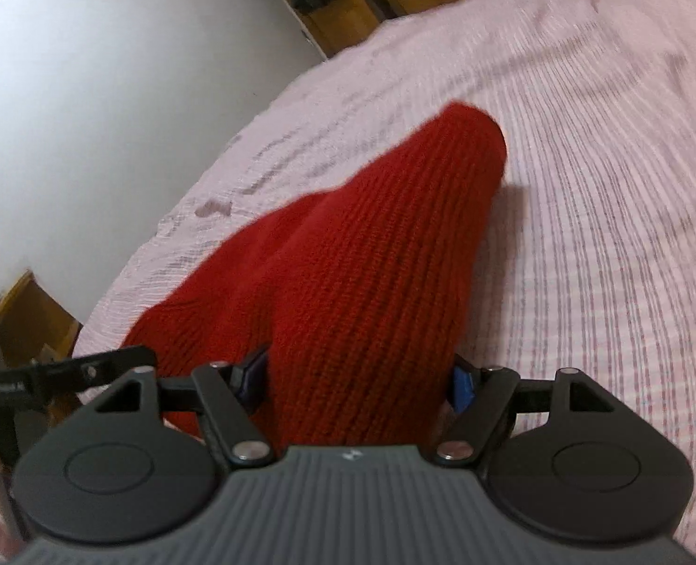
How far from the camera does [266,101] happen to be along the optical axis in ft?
8.498

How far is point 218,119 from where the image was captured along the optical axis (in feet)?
7.392

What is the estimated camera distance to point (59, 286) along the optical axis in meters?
1.460

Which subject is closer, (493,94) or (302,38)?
(493,94)

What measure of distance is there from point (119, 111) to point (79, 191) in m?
0.586

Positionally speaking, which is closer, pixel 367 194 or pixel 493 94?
pixel 367 194

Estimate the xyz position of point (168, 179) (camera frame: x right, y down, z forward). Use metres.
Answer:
(-1.158, -0.658, 1.987)

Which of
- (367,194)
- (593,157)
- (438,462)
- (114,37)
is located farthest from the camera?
(114,37)

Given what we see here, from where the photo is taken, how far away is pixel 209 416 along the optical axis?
7.0cm

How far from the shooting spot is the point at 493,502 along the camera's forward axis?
1.79 inches

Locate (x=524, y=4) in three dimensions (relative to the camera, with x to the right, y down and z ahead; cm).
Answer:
(40.2, -63.3, 53.4)

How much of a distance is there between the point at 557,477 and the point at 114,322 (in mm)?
804

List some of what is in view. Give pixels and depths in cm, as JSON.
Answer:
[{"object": "white wall", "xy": [91, 118], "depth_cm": 155.0}, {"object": "bedspread", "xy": [605, 221], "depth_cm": 16.4}]

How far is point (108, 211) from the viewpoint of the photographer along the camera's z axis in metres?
1.692

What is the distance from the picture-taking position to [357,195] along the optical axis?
0.529 feet

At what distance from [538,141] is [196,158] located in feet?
7.707

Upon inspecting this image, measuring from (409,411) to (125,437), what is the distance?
9.0 cm

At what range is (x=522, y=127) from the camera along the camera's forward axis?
268mm
